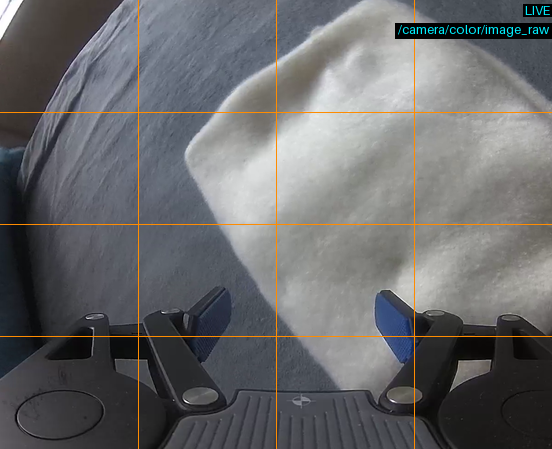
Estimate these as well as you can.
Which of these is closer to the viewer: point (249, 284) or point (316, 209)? point (316, 209)
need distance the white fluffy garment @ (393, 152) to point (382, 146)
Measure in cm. 1.0
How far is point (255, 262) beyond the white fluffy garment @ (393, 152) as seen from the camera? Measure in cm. 6.0
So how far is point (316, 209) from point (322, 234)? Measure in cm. 2.0
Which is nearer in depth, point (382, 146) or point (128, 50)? point (382, 146)
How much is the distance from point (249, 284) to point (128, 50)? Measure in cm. 44.9
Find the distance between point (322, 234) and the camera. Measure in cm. 26.2
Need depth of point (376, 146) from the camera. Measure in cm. 24.3
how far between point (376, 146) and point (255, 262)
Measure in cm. 14.0
